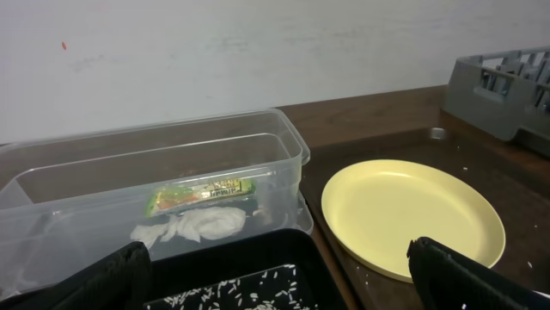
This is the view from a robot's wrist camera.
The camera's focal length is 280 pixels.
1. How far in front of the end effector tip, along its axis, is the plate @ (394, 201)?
Depth-wise, along the approach, the plate lies in front of the fingers by 21.2cm.
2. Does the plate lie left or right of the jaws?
To bring the tool in line with the plate, nudge it right.
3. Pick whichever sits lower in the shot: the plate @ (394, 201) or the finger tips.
In the shot, the finger tips appear lower than the plate @ (394, 201).
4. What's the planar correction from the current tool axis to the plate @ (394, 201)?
The alignment correction needed for the plate @ (394, 201) in the gripper's frame is 14.4cm right and 13.0cm down.
